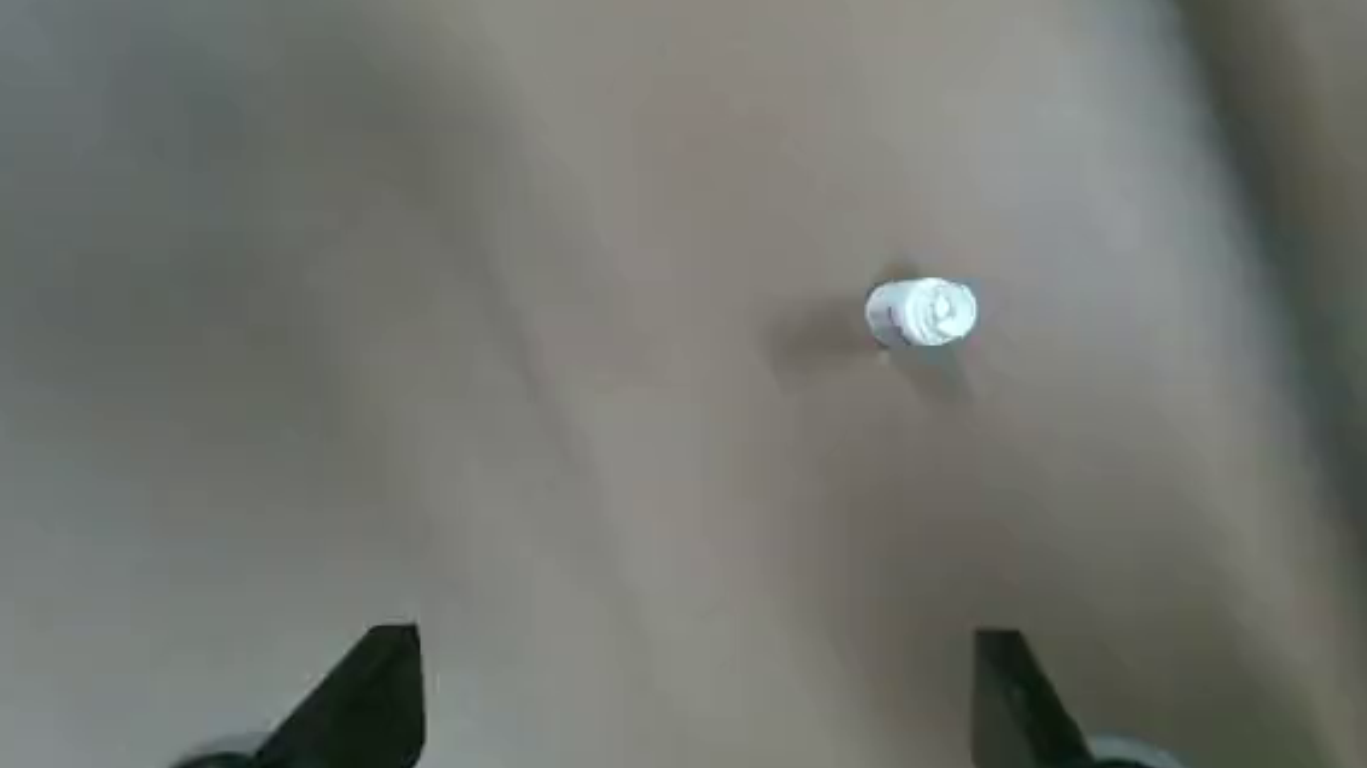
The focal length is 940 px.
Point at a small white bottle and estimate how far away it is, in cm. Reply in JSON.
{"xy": [928, 312], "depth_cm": 44.9}
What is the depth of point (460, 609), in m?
0.40
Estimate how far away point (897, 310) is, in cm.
46.3
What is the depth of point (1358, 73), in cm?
68.3
